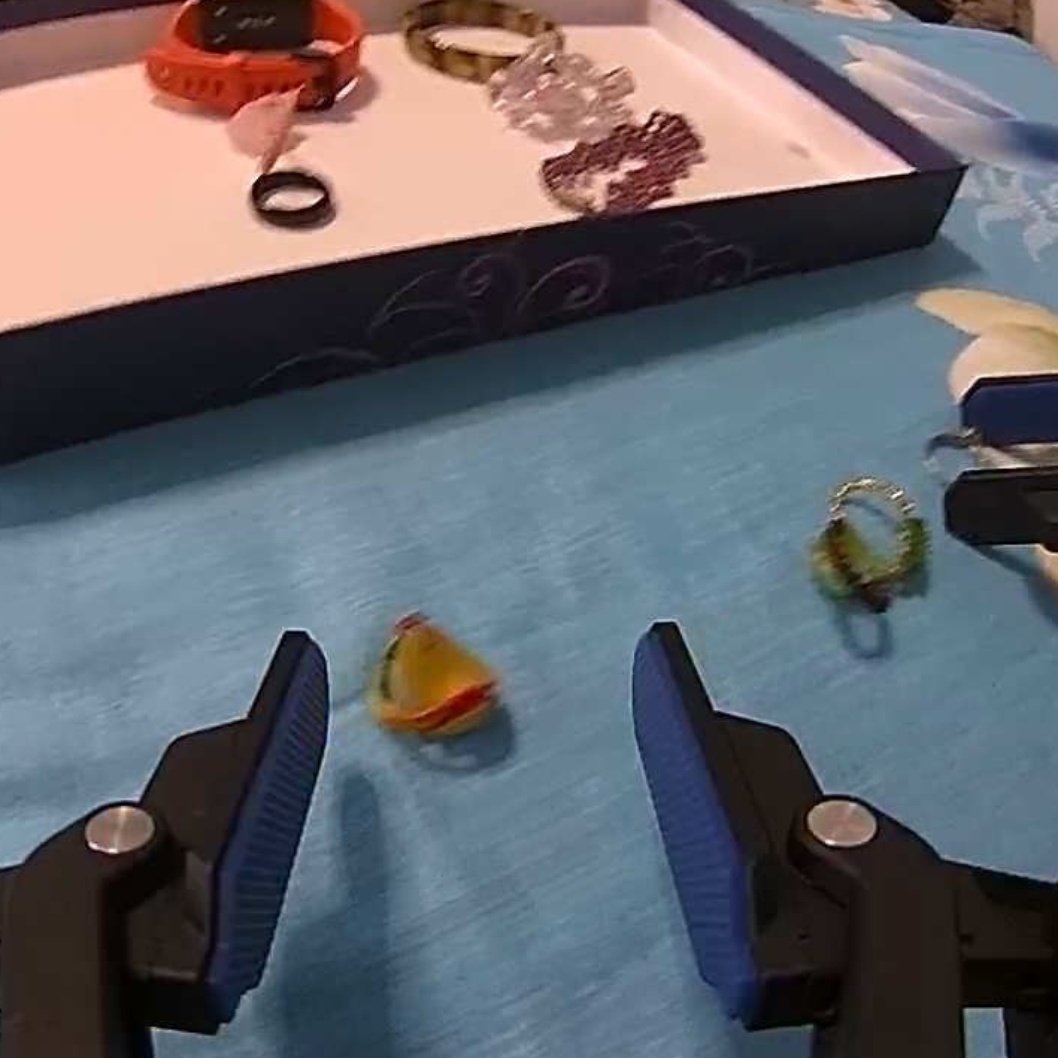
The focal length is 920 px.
Q1. width of the yellow charm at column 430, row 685 less than 4 cm?
a: Yes
b: No
A1. a

Q2. Is the yellow charm positioned on the right or on the left of the orange watch, as seen in the image?
a: left
b: right
A2. b

Q3. With the yellow charm as the destination, does the orange watch travel closer to the camera or farther from the camera?
a: closer
b: farther
A3. a

